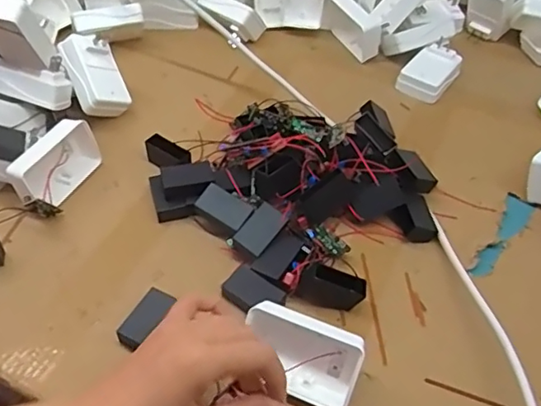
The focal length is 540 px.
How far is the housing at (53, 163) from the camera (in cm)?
52.8
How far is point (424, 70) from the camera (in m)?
0.68
